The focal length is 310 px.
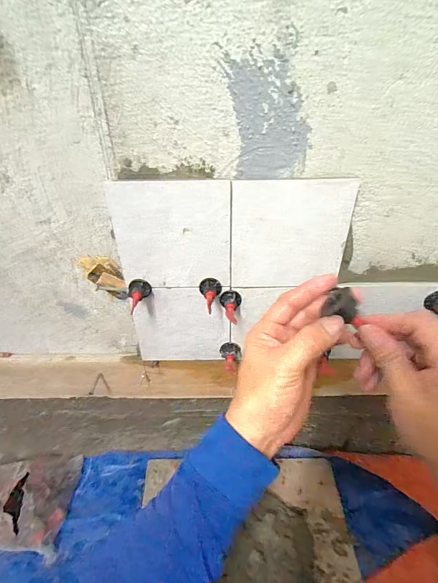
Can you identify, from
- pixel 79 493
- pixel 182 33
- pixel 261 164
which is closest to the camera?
pixel 182 33

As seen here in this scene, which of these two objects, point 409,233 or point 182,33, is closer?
point 182,33

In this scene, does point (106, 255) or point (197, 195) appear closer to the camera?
point (197, 195)

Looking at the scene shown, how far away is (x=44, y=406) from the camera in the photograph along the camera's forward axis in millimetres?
638

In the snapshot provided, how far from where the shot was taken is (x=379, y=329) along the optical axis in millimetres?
253

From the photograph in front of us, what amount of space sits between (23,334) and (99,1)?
473 mm

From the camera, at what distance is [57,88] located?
32.8cm

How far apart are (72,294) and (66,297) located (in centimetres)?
1.1

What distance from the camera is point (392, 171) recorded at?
1.230ft

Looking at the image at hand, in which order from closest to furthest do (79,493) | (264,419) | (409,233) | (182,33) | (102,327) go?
(264,419), (182,33), (409,233), (102,327), (79,493)

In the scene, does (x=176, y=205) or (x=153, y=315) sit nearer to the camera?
(x=176, y=205)

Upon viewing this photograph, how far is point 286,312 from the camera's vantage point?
0.29 meters

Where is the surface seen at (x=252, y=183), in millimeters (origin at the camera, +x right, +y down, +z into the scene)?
(40, -127, 367)

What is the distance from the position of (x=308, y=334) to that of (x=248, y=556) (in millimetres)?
555

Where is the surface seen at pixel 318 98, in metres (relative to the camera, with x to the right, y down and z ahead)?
(0.105, -0.205, 0.330)

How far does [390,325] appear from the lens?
0.816 ft

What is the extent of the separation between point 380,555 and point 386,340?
2.077ft

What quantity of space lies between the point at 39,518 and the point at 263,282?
0.68 metres

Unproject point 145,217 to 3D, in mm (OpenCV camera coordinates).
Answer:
(-89, -90, 377)

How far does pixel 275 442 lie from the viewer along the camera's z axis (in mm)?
260

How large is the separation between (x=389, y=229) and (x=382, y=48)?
0.666 ft

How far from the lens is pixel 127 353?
0.54 m

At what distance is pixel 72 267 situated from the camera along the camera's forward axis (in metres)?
0.45
